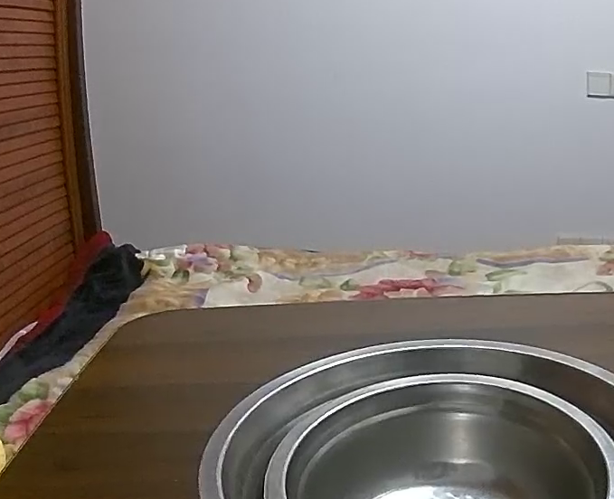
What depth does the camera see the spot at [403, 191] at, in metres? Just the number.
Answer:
2.34
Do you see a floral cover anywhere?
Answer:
yes
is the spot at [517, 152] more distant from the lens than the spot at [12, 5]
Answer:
yes
